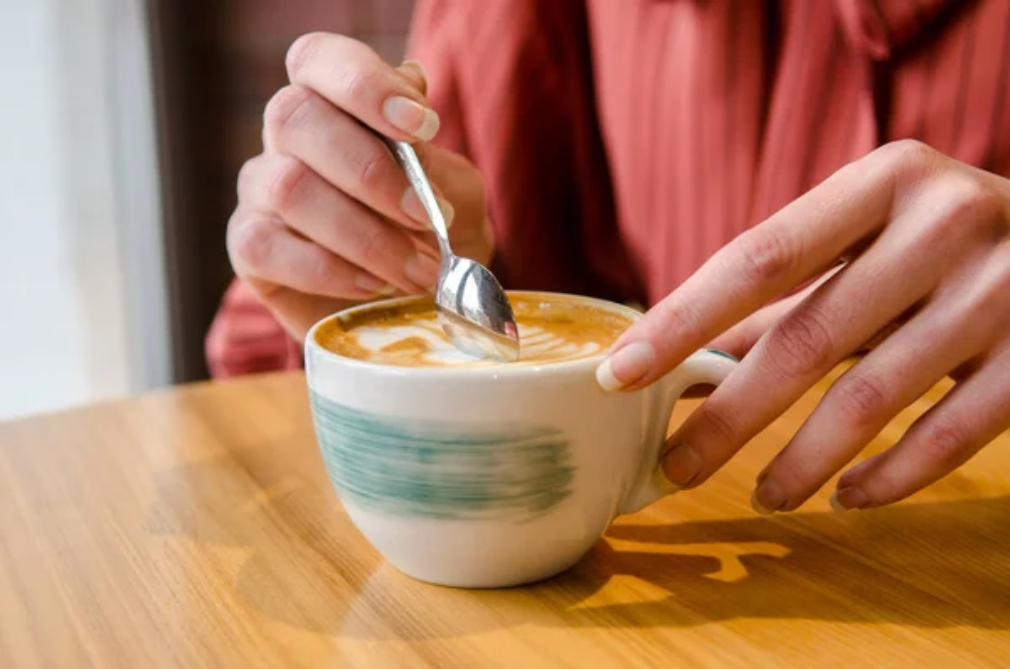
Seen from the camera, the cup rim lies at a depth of 44 cm.
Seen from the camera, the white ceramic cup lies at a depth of 44 cm.
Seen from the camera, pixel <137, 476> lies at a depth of 57 cm.
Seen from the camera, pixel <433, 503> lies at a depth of 45 cm.
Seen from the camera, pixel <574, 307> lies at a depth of 52 cm.
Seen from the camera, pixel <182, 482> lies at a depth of 56 cm.
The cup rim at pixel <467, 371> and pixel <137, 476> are 18 cm apart.
